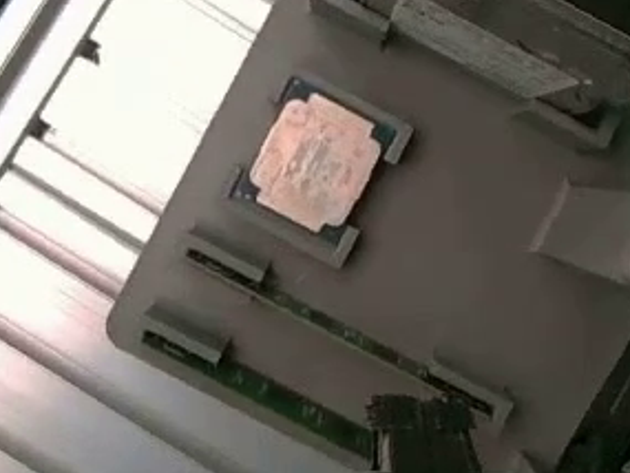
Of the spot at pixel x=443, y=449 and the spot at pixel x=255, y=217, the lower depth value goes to the spot at pixel x=443, y=449.
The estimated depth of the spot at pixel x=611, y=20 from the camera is 20.9 centimeters.
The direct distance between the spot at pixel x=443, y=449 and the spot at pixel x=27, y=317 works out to 28.3 centimeters.
